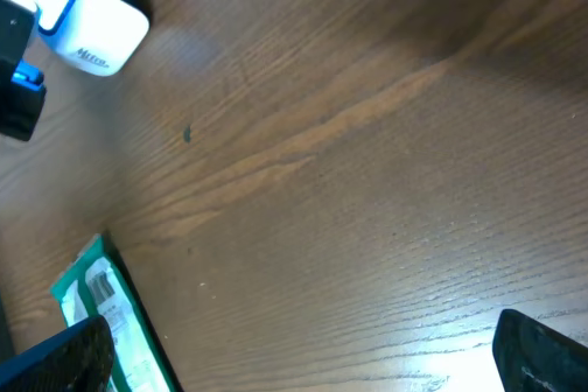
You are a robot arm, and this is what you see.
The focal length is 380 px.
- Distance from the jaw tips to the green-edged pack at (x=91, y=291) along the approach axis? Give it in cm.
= 27.9
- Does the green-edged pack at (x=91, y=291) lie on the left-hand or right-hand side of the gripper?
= left
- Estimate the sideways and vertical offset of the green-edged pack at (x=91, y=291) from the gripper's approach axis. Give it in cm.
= 23.7 left, then 19.4 down
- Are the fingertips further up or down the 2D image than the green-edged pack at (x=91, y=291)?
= down
